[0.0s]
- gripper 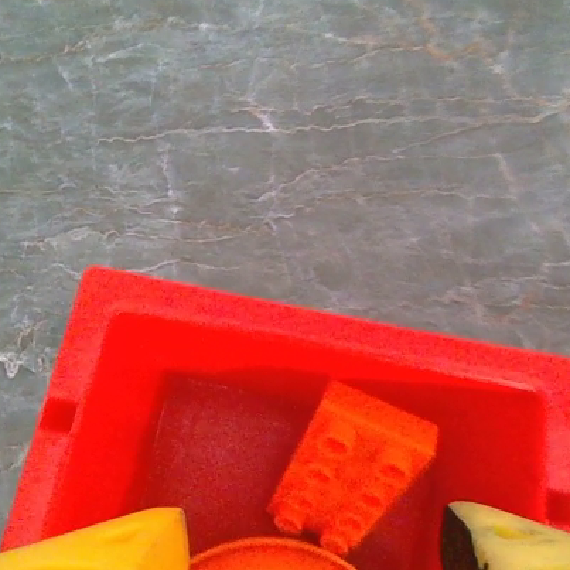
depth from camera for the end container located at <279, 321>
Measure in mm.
129mm.
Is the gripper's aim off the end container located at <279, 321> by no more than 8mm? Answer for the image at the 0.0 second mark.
Nope.
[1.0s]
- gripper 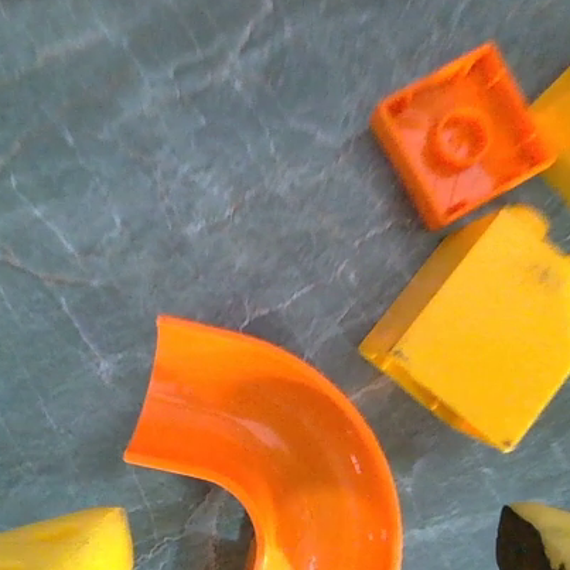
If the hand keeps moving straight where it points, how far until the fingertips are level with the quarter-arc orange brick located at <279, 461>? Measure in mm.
32mm.
